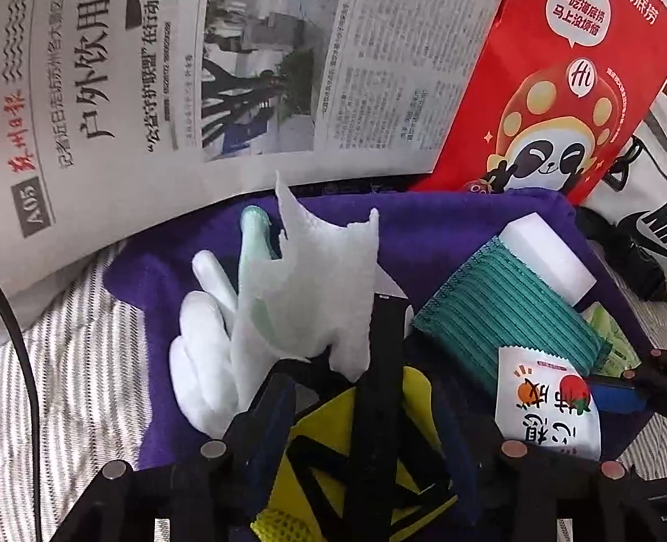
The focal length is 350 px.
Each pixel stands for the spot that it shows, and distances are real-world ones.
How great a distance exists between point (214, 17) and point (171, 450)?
6.93 inches

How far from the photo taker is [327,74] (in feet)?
0.507

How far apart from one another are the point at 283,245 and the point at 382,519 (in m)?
0.116

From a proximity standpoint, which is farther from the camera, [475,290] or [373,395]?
[475,290]

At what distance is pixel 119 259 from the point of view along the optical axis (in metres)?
0.158

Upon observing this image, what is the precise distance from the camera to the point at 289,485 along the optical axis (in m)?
0.109

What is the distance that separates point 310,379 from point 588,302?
9.45 inches

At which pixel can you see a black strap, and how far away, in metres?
(375, 411), 0.135 metres

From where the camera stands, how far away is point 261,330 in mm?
123

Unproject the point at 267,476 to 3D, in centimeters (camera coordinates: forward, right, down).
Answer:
(7.9, -1.8, 5.3)

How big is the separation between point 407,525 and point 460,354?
96mm

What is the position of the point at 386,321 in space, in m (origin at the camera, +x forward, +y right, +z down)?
(0.160, 0.025, 0.023)

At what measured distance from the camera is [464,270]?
209mm

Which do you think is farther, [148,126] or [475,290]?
[475,290]

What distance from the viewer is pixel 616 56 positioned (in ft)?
0.543

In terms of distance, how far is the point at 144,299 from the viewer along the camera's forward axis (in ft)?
0.476

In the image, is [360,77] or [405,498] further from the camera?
[360,77]

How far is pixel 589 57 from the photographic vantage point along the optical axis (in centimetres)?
16.9

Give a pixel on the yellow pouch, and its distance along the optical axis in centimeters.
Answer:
(307, 541), 9.9 centimeters
